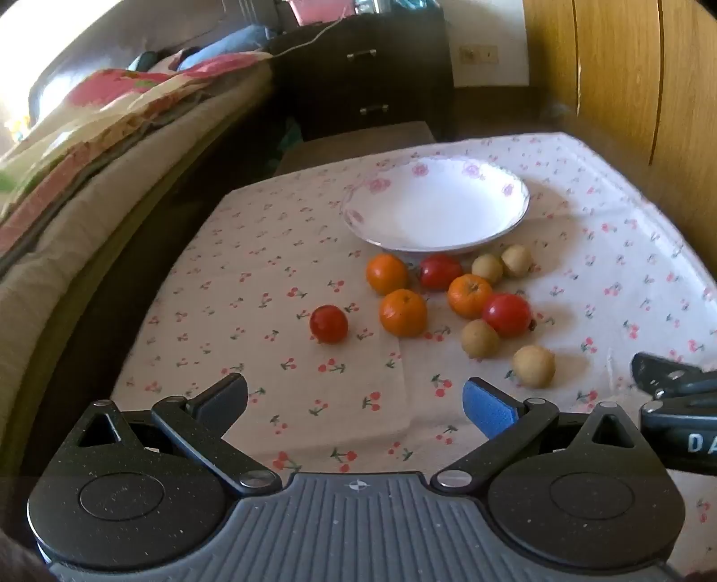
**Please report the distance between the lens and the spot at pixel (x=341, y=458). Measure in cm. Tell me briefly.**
I'd estimate 18.7 cm.

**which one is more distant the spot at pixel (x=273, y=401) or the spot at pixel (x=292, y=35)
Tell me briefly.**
The spot at pixel (x=292, y=35) is more distant.

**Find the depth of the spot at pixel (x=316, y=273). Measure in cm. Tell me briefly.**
It's 31.1 cm away.

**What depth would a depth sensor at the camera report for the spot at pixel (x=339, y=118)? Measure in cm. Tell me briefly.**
About 99.2 cm from the camera.

